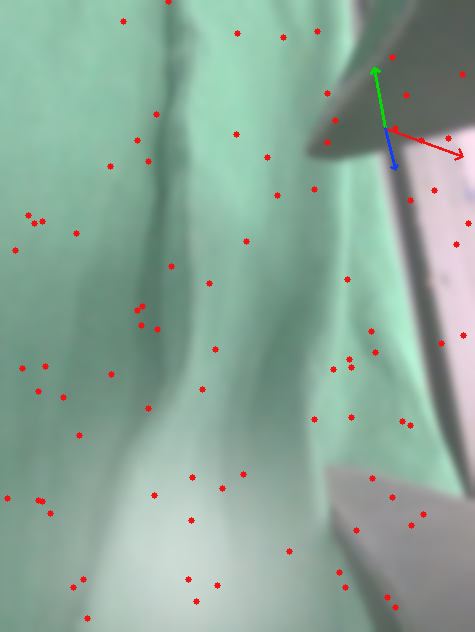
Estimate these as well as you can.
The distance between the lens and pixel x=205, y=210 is 14.6 cm.
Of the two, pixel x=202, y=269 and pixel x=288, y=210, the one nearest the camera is pixel x=202, y=269.
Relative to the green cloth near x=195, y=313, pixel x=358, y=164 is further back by 8.7 cm.
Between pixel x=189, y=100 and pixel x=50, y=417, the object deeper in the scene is pixel x=189, y=100.
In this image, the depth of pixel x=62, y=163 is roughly 13.3 cm.
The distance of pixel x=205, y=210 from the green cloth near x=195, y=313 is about 3.4 cm.
